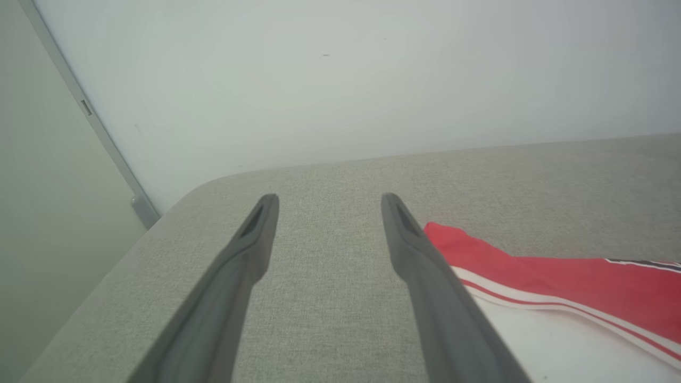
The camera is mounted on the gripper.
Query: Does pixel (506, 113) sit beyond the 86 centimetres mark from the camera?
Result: no
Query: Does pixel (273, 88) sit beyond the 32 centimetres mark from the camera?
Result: yes
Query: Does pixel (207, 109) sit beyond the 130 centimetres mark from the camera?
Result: no
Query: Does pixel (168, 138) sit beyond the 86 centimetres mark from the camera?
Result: no
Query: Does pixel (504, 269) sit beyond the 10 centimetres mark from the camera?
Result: yes
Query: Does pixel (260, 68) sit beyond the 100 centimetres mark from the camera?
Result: no
